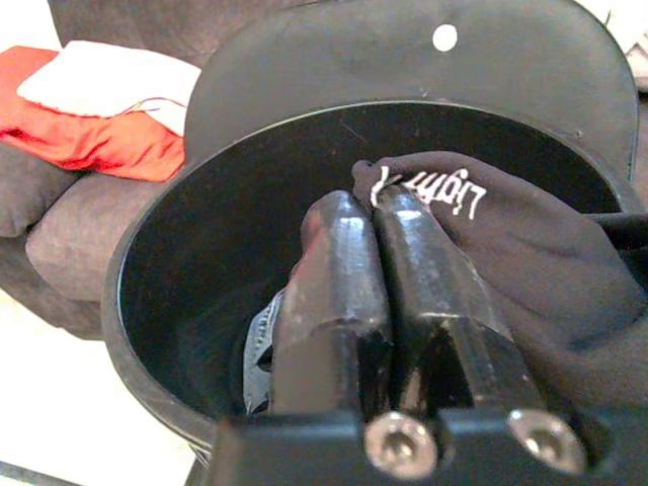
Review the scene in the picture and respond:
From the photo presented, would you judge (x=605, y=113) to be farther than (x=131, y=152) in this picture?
No

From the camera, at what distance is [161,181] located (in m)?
0.814

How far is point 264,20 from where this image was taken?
41.3 centimetres

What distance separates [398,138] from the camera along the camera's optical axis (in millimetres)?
372

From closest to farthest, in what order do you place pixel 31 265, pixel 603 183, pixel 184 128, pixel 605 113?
pixel 603 183 → pixel 605 113 → pixel 184 128 → pixel 31 265

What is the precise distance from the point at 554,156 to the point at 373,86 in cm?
18.0

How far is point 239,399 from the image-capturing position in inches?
14.17

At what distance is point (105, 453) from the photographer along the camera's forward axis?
905 millimetres

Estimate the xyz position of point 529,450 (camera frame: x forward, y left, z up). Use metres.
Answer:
(0.053, -0.026, -0.027)

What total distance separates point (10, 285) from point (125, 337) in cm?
98.3

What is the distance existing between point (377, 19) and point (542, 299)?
0.349 meters

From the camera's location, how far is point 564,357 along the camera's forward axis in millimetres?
96

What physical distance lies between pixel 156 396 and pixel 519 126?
28.7 cm

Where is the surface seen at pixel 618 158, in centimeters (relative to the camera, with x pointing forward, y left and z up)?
(34.0, -24.4, 6.6)

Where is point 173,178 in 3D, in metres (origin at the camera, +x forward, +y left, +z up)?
(0.325, 0.121, 0.047)

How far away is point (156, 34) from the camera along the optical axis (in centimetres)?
104.5

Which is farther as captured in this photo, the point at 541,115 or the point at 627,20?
the point at 627,20

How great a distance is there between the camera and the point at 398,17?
372 mm

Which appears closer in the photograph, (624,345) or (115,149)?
(624,345)

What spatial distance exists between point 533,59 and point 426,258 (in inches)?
14.03

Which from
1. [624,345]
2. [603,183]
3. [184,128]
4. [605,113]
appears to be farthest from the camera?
[184,128]

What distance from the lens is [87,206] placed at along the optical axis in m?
0.824

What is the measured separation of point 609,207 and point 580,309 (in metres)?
0.149
